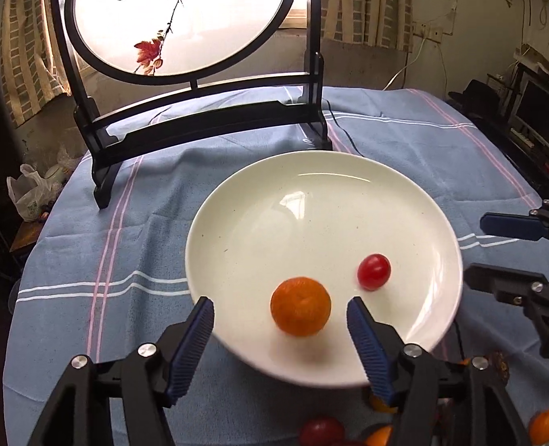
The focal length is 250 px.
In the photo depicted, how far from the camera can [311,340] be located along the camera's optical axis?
0.17 meters

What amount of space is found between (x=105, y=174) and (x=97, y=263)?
160mm

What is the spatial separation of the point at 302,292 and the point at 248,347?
0.177ft

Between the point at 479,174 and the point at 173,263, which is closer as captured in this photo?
the point at 173,263

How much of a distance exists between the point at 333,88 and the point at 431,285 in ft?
1.71

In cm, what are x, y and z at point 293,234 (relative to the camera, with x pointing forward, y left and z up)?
(24.8, -1.9, -1.1)

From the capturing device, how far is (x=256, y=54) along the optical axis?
0.83 metres

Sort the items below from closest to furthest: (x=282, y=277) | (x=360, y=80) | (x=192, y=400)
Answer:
(x=192, y=400), (x=282, y=277), (x=360, y=80)

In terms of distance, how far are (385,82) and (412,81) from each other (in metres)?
0.15

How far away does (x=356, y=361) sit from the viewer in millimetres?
154

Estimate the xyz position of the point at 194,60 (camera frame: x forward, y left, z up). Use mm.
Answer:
(265, 106, 216)

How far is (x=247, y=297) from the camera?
0.20m

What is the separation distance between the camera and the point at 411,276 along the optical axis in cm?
20.5

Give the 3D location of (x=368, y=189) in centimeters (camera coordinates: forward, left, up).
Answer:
(27.9, -11.2, 4.1)

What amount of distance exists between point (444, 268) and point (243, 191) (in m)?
0.22

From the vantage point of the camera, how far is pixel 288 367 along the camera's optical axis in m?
0.14

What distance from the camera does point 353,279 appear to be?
0.21 m

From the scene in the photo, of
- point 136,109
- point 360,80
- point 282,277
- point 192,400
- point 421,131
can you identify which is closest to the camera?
point 192,400

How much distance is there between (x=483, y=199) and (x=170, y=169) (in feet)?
1.59

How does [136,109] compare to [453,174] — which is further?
[453,174]

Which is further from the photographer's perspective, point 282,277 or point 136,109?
point 136,109

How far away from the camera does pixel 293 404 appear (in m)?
0.15

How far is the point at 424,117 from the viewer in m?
0.46
